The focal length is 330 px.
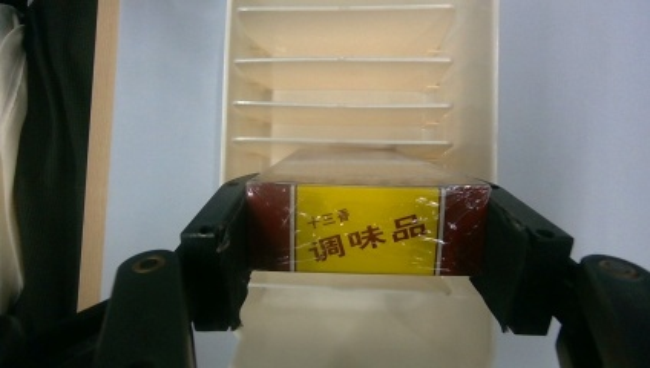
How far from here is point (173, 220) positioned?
25.6cm

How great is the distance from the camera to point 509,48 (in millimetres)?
242

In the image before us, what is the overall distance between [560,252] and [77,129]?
1.203ft

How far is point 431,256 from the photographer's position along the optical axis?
7.2cm

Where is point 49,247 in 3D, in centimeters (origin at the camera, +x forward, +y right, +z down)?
(29.6, -24.6, 5.7)

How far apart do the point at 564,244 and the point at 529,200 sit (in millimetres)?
203

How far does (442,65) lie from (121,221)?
0.254 meters

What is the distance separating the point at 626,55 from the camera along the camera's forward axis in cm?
23.6

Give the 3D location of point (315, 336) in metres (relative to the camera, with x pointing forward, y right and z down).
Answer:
(0.185, -0.005, 0.085)

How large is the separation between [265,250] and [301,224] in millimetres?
11

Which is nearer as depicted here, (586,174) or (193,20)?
(586,174)

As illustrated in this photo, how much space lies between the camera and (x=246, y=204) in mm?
73

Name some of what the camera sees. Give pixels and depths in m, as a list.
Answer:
- flat box [365,229]: 0.070 m
- cream slotted tray [477,78]: 0.162 m

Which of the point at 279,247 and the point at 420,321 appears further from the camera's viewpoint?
the point at 420,321

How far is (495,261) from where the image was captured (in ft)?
0.236

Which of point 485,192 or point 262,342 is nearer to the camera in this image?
point 485,192

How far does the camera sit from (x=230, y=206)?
71 millimetres

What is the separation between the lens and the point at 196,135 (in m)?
0.256
